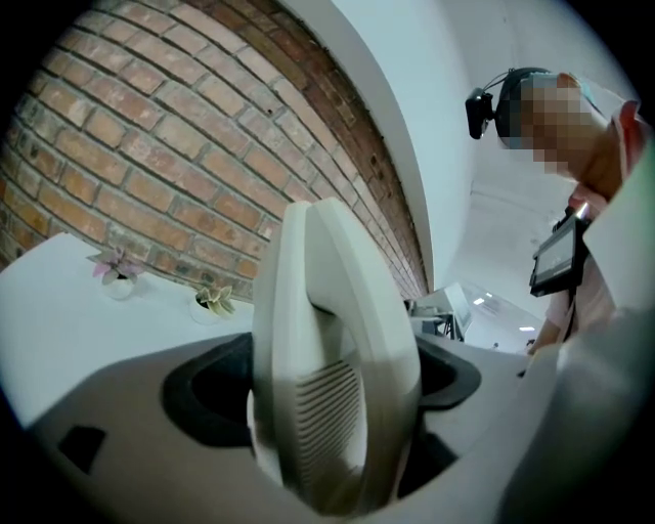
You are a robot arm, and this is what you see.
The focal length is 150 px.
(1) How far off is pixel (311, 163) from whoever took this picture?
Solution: 367mm.
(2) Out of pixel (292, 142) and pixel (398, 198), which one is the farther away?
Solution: Pixel (398, 198).
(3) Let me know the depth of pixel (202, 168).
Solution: 226mm.
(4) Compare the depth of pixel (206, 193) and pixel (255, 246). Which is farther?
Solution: Pixel (255, 246).
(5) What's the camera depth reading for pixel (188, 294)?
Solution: 265mm.
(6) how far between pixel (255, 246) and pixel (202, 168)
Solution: 211mm.
